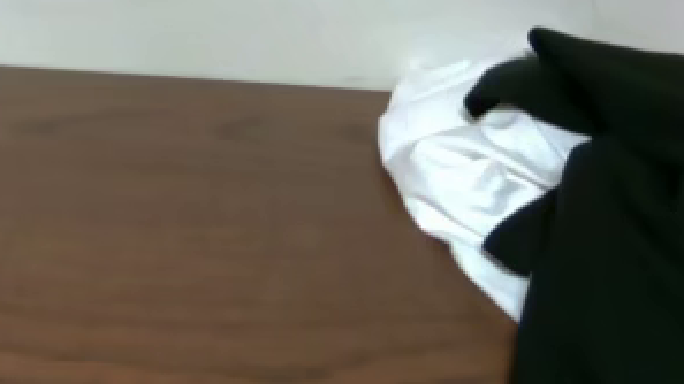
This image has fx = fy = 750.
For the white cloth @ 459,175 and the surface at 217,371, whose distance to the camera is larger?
That would be the white cloth @ 459,175.

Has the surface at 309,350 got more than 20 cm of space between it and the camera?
Yes.

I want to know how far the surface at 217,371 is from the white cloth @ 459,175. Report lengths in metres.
roughly 0.21 m

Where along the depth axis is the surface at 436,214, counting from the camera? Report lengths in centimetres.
Looks like 45 cm.

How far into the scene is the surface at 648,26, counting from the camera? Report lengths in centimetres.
Roughly 61 cm.

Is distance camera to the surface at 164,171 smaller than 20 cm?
No.

